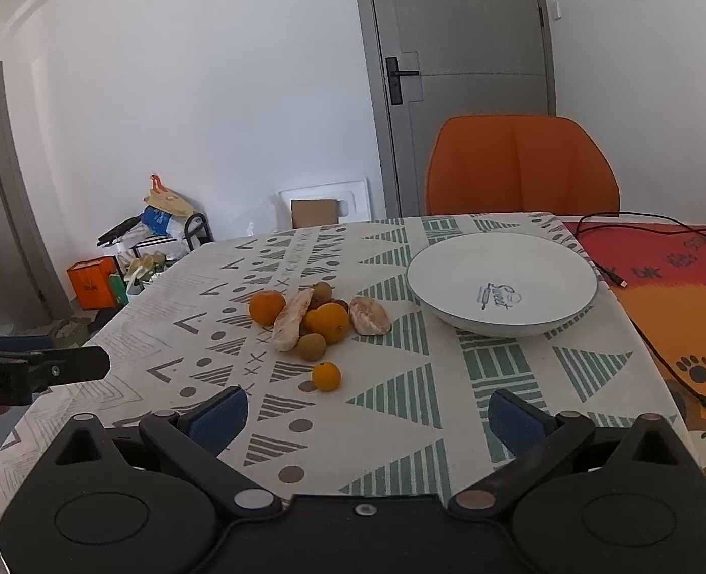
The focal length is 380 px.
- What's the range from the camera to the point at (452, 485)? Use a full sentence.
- The range from the camera to the point at (452, 485) is 0.22 m.
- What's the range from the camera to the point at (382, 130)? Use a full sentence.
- The range from the camera to the point at (382, 130) is 1.68 m.
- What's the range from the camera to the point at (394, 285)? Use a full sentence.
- The range from the camera to the point at (394, 285) is 0.45 m.
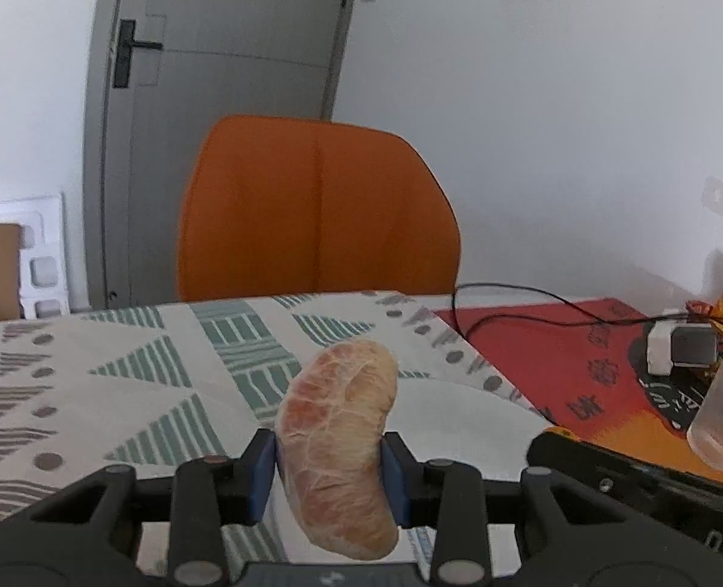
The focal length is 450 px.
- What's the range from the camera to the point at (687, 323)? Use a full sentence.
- The range from the camera to the point at (687, 323) is 0.47 m.
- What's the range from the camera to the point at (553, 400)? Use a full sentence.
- The range from the camera to the point at (553, 400) is 0.39 m.
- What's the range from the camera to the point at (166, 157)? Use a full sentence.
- The range from the camera to the point at (166, 157) is 1.37 m.
